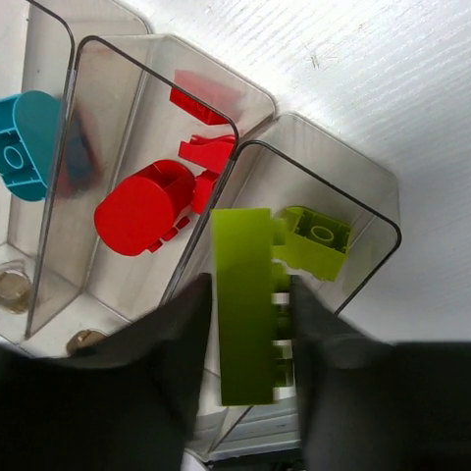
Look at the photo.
Do I correct left or right to get aligned with the small lime brick at (316, 240)?
Options: right | left
right
Operator check: the cyan brick at (17, 142) left or right of TCP?
Options: left | right
left
I'd like the distance from the camera to the small lime brick at (316, 240).
Options: 20.6 centimeters | 10.2 centimeters
20.6 centimeters
side-to-side offset of the long lime brick at (241, 294) from fingertips
In cm, please.
left: 0.2 centimeters
